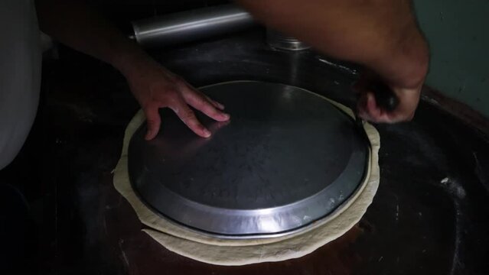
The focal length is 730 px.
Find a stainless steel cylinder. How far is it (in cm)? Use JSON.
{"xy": [190, 24], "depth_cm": 153.0}
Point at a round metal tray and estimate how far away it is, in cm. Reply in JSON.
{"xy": [252, 162], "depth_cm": 118.8}
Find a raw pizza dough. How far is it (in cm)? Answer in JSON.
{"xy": [249, 246], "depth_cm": 111.8}
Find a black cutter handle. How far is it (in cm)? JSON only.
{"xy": [383, 95], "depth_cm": 116.1}
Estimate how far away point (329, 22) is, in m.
0.855
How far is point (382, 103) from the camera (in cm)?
116.8
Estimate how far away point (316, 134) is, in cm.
124.4
